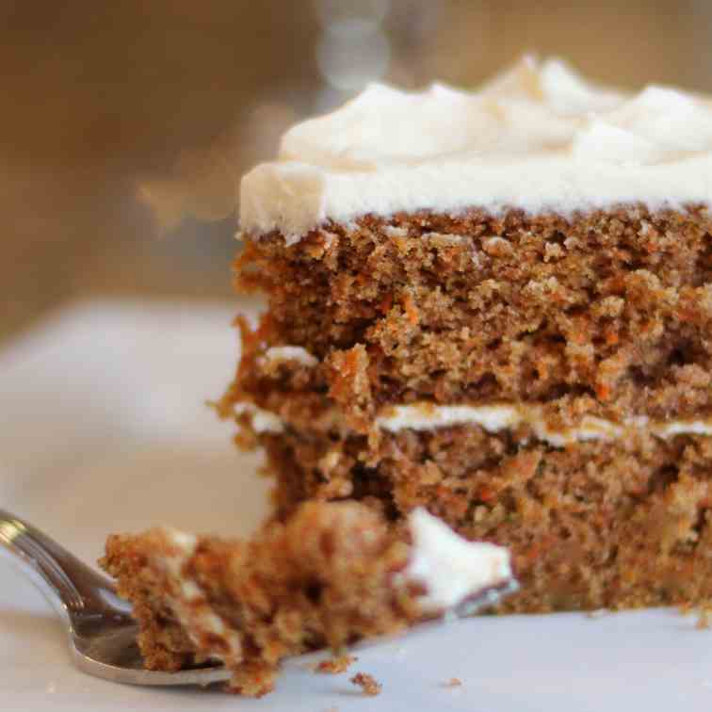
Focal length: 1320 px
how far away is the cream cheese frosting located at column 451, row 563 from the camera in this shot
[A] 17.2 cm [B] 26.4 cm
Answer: A
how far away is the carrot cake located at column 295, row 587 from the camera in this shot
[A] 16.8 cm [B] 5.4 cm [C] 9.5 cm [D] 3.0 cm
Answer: A
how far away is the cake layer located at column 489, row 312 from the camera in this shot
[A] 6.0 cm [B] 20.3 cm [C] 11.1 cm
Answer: B
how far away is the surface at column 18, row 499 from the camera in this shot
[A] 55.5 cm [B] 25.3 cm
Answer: B
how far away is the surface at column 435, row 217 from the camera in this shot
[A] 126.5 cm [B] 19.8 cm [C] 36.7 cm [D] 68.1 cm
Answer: B
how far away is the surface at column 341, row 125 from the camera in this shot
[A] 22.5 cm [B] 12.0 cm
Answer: A
